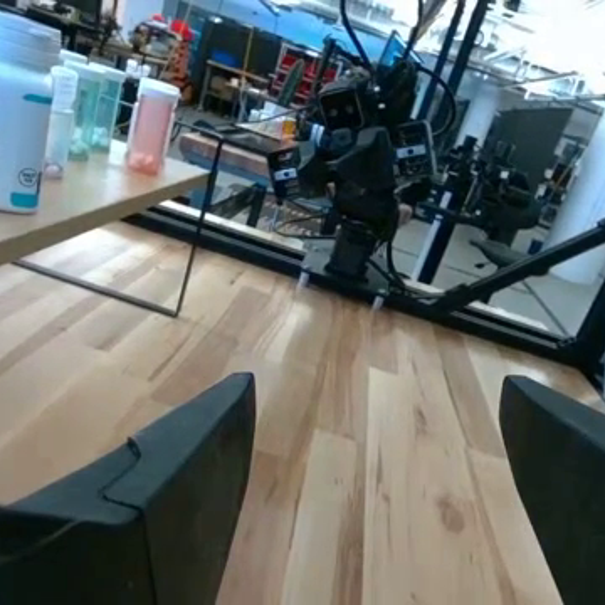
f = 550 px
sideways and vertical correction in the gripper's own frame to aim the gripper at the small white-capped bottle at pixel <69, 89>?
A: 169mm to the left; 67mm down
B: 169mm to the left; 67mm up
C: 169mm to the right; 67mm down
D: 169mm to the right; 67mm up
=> B
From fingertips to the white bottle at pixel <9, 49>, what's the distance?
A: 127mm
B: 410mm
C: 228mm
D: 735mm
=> C
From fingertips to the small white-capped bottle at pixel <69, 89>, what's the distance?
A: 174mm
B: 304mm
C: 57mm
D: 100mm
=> B
